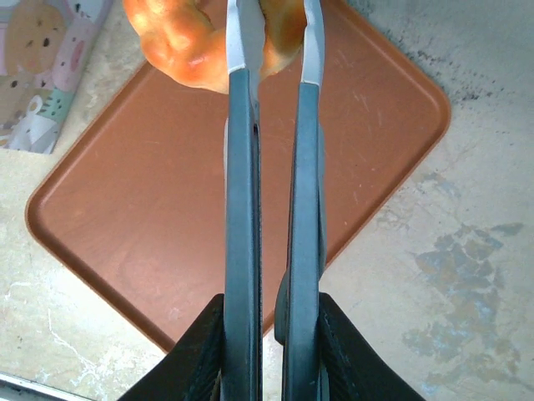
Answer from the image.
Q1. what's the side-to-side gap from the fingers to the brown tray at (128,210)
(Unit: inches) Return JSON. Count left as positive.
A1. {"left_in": 5.8}

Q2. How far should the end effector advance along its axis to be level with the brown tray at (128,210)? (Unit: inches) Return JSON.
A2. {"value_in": 8.6}

